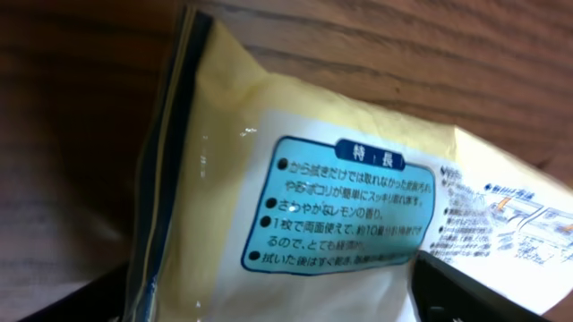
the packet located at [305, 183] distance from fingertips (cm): 3.9
